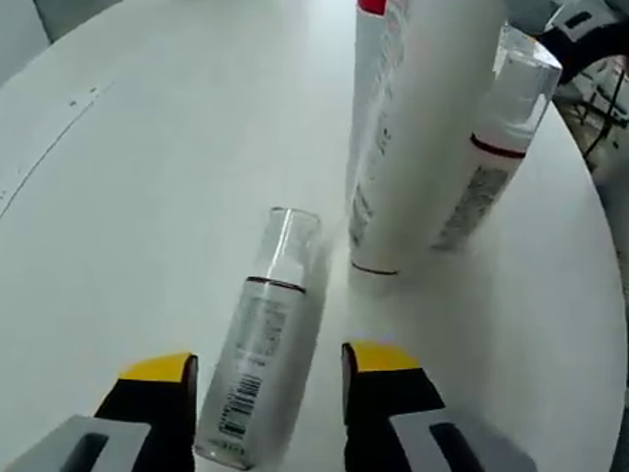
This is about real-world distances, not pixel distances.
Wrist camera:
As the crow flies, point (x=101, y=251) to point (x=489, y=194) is 227mm.
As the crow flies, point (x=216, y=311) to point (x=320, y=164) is 119mm.
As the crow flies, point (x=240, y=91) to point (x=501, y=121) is 236mm.
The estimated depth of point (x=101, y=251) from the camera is 165mm.
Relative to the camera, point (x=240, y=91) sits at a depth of 256mm.
